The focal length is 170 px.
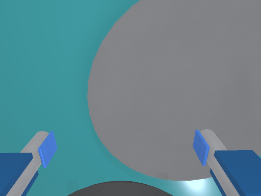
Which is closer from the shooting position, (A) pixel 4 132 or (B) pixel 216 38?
(B) pixel 216 38

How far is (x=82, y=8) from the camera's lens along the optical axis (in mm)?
171

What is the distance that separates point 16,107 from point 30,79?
48mm

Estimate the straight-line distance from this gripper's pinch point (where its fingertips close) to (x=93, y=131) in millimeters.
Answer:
120

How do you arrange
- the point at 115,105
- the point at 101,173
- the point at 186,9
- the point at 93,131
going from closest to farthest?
the point at 186,9, the point at 115,105, the point at 93,131, the point at 101,173

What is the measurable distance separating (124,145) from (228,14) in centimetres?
19.1

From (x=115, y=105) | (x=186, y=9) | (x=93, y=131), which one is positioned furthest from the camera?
(x=93, y=131)

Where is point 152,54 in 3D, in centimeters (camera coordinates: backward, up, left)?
(-18.5, 4.9, -2.5)

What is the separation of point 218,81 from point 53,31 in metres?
0.199

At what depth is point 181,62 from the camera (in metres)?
0.190

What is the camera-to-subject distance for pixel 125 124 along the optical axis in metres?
0.218

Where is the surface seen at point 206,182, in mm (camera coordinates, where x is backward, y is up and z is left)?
(-279, -142, -129)

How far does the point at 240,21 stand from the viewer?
165mm

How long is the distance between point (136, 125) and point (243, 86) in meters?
0.142

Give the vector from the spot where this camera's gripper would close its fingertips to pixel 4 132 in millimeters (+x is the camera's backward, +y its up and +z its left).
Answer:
(-108, -18, 176)

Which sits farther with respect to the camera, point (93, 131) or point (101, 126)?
point (93, 131)

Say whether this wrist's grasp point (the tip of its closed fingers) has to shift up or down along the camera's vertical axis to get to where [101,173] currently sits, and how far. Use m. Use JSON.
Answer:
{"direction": "down", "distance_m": 0.092}

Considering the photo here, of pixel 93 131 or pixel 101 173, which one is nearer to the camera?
pixel 93 131

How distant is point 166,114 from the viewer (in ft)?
0.719

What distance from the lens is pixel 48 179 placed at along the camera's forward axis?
0.905 ft

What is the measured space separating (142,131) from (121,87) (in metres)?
0.072

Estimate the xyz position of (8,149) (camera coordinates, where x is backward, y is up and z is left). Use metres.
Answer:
(-0.249, -0.077, 0.183)

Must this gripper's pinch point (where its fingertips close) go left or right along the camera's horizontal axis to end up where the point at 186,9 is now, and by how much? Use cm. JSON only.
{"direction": "right", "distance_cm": 5.9}

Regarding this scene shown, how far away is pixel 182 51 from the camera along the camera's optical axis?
0.607 ft

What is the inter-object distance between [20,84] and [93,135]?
0.378ft

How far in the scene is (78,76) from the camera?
0.660 feet

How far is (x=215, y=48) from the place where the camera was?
0.184 metres
